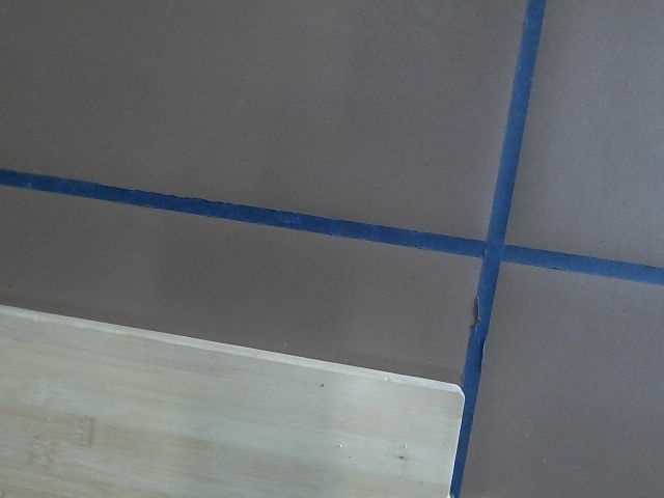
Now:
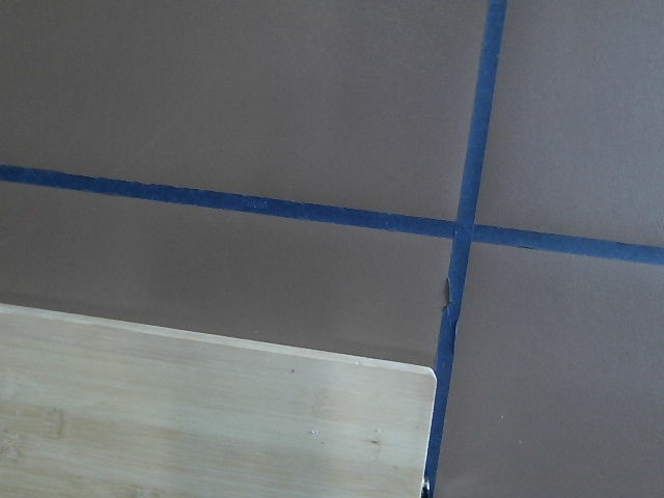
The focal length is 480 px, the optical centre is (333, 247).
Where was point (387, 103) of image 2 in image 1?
[421, 123]
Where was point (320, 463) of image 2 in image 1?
[346, 476]
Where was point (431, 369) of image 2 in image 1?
[458, 387]
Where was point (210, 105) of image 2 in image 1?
[245, 121]
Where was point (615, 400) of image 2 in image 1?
[640, 422]
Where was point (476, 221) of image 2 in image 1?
[506, 241]
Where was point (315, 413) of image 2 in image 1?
[343, 427]
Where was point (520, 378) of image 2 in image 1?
[546, 397]
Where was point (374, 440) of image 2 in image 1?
[401, 455]
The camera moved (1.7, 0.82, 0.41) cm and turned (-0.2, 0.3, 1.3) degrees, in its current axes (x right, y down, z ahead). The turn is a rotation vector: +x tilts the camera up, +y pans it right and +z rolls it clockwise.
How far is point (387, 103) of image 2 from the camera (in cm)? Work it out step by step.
In image 1: (421, 123)
Lens distortion: small
Corrected for the turn = (421, 123) rotated by (0.2, -0.3, -1.3) degrees = (416, 119)
Shift in x = 416 - 387 = 29 px
Pixels from centre = 416 - 333 = 83 px
Depth = (focal length * move right - pixels from centre * move ahead) / shift = (480 * 1.7 - 83 * 0.41) / 29 = (816 - 34.03) / 29 = 781.97 / 29 = 27.0 cm
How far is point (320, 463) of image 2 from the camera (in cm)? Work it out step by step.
In image 1: (346, 476)
Lens distortion: small
Corrected for the turn = (346, 476) rotated by (0.2, -0.3, -1.3) degrees = (349, 474)
Shift in x = 349 - 320 = 29 px
Pixels from centre = 349 - 333 = 16 px
Depth = (focal length * move right - pixels from centre * move ahead) / shift = (480 * 1.7 - 16 * 0.41) / 29 = (816 - 6.56) / 29 = 809.44 / 29 = 27.9 cm
